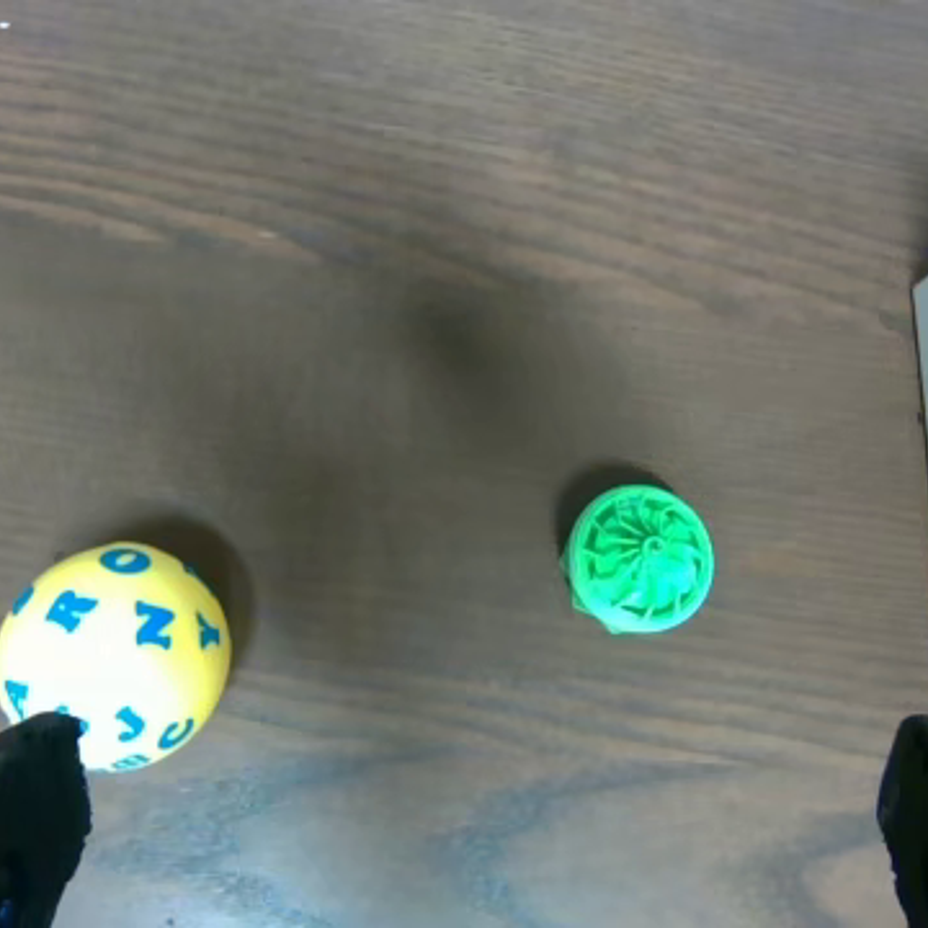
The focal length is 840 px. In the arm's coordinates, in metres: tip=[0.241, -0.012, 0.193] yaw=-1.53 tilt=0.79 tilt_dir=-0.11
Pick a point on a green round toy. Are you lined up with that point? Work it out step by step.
Green round toy: at (640, 545)
Spot straight below the gripper: (384, 748)
Error right in the picture ≈ 0.085 m
Error up in the picture ≈ 0.068 m
Picture right, in the arm's axes = (cos(yaw), sin(yaw)) = (cos(-1.53), sin(-1.53)) = (0.041, -0.999)
Picture up, in the arm's axes = (-sin(yaw), cos(yaw)) = (0.999, 0.041)
Move = error right · picture right + error up · picture up = 0.085 · (0.041, -0.999) + 0.068 · (0.999, 0.041) = (0.071, -0.082) m
Target = tip + move = (0.241, -0.012) + (0.071, -0.082) = (0.312, -0.094) m
Distance to move = √(0.071² + (-0.082)²) = 0.108 m
Lined up (within 0.02 m)? 0.108 ≥ 0.02, so no
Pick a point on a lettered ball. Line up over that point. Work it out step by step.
Lettered ball: at (114, 640)
Spot straight below the gripper: (384, 748)
Error right in the picture ≈ -0.077 m
Error up in the picture ≈ 0.028 m
Picture right, in the arm's axes = (cos(yaw), sin(yaw)) = (cos(-1.53), sin(-1.53)) = (0.041, -0.999)
Picture up, in the arm's axes = (-sin(yaw), cos(yaw)) = (0.999, 0.041)
Move = error right · picture right + error up · picture up = -0.077 · (0.041, -0.999) + 0.028 · (0.999, 0.041) = (0.025, 0.078) m
Target = tip + move = (0.241, -0.012) + (0.025, 0.078) = (0.266, 0.066) m
Distance to move = √(0.025² + 0.078²) = 0.082 m
Lined up before moving (within 0.02 m)? 0.082 ≥ 0.02, so no
